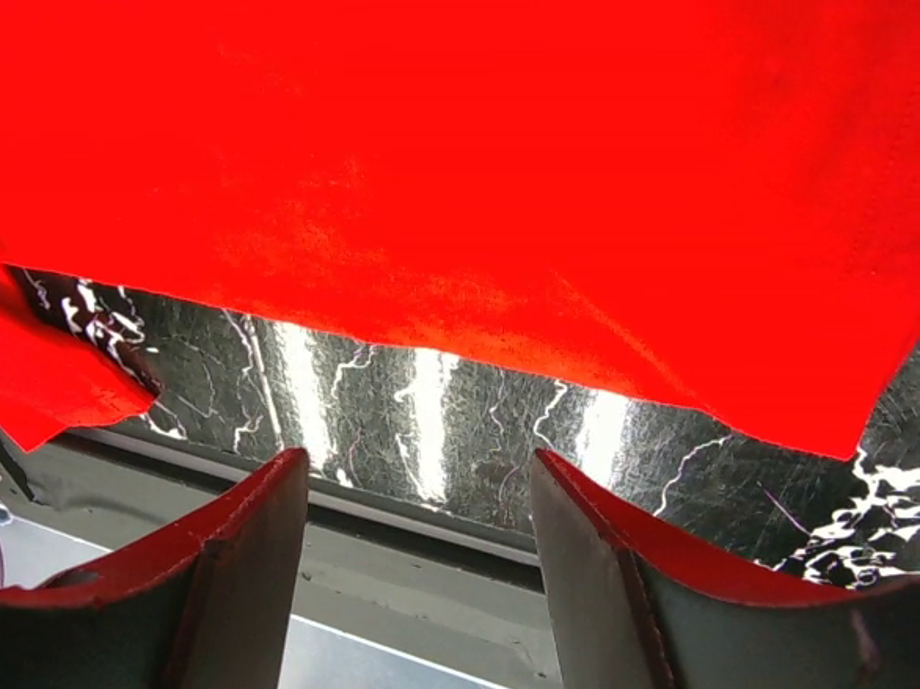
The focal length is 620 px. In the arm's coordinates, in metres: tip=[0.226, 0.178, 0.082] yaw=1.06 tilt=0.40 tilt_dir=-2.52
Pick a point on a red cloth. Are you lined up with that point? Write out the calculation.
Red cloth: at (649, 200)
Spot straight below the gripper: (495, 312)
Offset right in the image ≈ 0.038 m
Offset up in the image ≈ 0.044 m
Image right, in the arm's axes = (cos(yaw), sin(yaw)) = (cos(1.06), sin(1.06)) = (0.489, 0.872)
Image up, in the arm's axes = (-sin(yaw), cos(yaw)) = (-0.872, 0.489)
Move = offset right × image right + offset up × image up = 0.038 × (0.489, 0.872) + 0.044 × (-0.872, 0.489) = (-0.020, 0.055) m
Target = tip + move = (0.226, 0.178) + (-0.020, 0.055) = (0.206, 0.233) m
Distance to move = √((-0.020)² + 0.055²) = 0.059 m
Lined up (within 0.02 m)? 0.059 ≥ 0.02, so no
